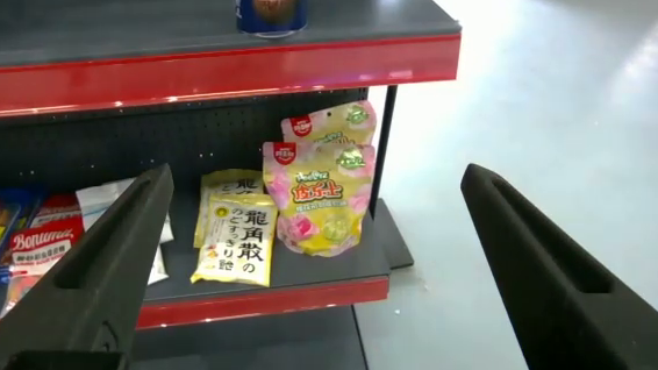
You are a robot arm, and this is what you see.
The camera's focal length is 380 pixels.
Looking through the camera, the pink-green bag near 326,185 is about 60.0 centimetres away.
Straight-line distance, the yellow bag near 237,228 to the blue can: 44.5 centimetres.
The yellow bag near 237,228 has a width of 12.1 centimetres.
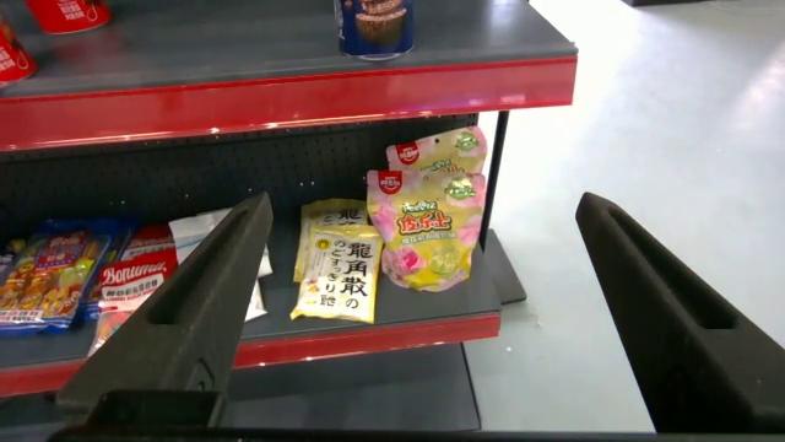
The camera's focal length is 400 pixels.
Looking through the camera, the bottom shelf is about 63.6 centimetres away.
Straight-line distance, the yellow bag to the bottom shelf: 13.9 centimetres.
